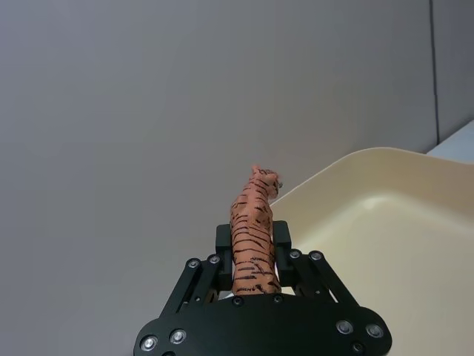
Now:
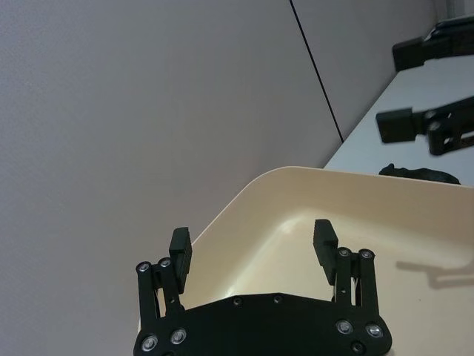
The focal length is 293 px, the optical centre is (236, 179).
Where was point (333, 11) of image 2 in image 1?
[465, 12]
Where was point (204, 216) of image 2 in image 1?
[301, 174]
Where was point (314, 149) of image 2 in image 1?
[406, 144]
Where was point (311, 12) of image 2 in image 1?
[442, 11]
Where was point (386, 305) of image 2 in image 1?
[460, 283]
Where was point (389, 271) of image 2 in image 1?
[468, 258]
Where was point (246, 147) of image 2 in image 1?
[350, 124]
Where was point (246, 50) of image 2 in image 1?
[375, 36]
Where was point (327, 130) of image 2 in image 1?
[423, 130]
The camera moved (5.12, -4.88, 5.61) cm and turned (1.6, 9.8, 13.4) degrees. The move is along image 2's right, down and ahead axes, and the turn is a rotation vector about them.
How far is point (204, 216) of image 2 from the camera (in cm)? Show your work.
Same point in image 1: (301, 174)
Lens distortion: small
Corrected for the turn = (301, 174) rotated by (-1.6, -9.8, -13.4) degrees = (248, 173)
Disparity in x = 248 - 204 = 44 px
Pixels from centre = 248 - 236 = 12 px
Depth = (focal length × move right - pixels from centre × move ahead) / disparity = (293 × 5.12 - 12 × 5.61) / 44 = (1500.16 - 67.32) / 44 = 1432.84 / 44 = 32.6 cm
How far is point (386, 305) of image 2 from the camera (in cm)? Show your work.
Same point in image 1: (460, 283)
Lens distortion: small
Corrected for the turn = (460, 283) rotated by (-1.6, -9.8, -13.4) degrees = (407, 236)
Disparity in y = 236 - 305 = -69 px
Pixels from centre = 236 - 179 = 57 px
Depth = (focal length × move down - pixels from centre × move ahead) / disparity = (293 × (-4.88) - 57 × 5.61) / (-69) = (-1429.84 - 319.77) / (-69) = -1749.61 / (-69) = 25.4 cm
